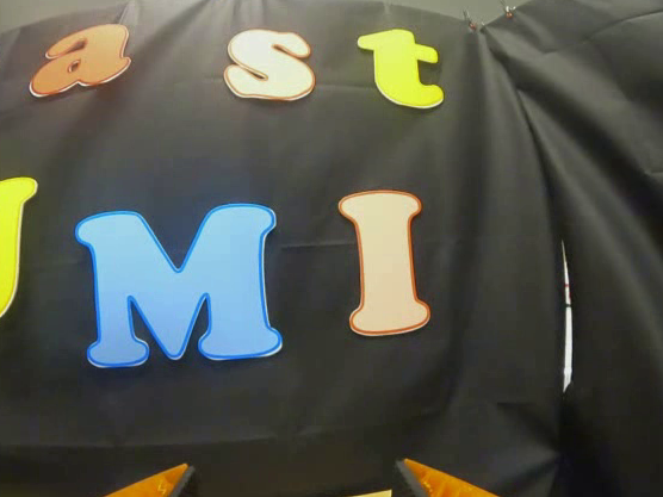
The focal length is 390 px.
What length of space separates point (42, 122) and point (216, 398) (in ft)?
2.202

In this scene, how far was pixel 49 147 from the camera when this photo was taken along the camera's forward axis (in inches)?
20.92

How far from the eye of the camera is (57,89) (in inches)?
21.40

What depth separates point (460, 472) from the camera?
2.011 ft

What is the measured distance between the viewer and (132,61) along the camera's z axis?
1.948 feet

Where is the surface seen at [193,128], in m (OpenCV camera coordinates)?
(-0.230, -0.247, 0.607)

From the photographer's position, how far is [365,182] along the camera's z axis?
673mm

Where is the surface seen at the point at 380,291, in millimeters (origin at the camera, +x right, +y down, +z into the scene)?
(86, 82, 649)

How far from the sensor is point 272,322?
0.597 metres

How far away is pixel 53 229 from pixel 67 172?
118mm

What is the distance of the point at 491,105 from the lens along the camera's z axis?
2.417 ft

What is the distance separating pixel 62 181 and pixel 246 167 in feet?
1.072

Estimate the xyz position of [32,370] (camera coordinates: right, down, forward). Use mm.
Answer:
(-511, 216, 472)

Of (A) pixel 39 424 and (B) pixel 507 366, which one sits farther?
(B) pixel 507 366

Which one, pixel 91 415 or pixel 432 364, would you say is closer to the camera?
pixel 91 415

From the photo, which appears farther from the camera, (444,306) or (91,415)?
(444,306)

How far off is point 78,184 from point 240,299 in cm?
36.7

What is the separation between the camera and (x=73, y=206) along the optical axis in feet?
1.751

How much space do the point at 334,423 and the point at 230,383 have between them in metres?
0.201

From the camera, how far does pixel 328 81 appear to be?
68.9 cm

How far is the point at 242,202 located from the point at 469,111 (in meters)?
0.532
